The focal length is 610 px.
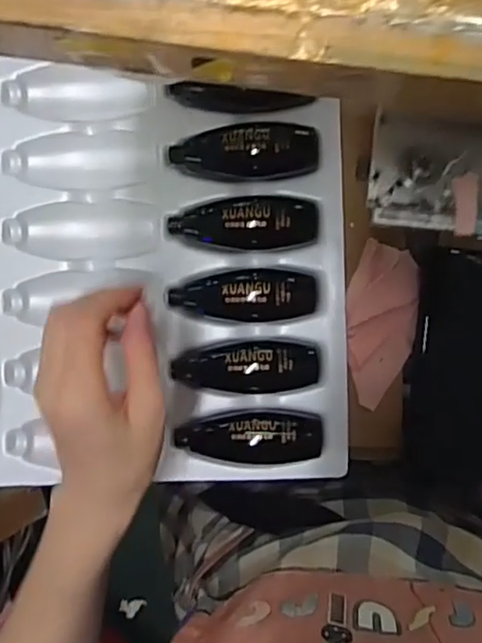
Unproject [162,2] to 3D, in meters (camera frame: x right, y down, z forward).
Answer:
(-0.019, -0.077, 0.150)

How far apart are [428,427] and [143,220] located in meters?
0.34

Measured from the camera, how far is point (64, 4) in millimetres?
150

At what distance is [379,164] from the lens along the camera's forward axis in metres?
0.24

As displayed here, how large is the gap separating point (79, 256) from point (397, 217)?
0.867 feet

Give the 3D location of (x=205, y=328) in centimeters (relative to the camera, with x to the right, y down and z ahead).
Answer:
(-2.5, 0.5, 44.0)

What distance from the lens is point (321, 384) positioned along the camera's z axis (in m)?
0.43

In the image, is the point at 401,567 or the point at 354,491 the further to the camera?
the point at 354,491

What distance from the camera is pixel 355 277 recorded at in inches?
17.18

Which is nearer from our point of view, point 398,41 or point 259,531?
point 398,41

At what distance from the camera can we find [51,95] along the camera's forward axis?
45.2cm

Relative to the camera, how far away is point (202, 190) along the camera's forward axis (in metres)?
0.44

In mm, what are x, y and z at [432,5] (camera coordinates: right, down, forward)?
(45, -74, 145)

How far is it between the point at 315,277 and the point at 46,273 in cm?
19.4

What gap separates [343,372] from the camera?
0.43m

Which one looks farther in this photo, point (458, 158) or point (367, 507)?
point (367, 507)

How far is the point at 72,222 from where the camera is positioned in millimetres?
442

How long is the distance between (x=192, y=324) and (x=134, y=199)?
98mm

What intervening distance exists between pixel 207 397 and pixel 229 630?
17.8 centimetres

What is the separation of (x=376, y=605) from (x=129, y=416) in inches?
6.12

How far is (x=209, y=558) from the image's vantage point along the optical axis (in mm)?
531

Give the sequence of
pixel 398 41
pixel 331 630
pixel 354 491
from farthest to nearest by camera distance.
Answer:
1. pixel 354 491
2. pixel 331 630
3. pixel 398 41

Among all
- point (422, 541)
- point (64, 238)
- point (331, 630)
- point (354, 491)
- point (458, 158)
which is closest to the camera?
point (458, 158)
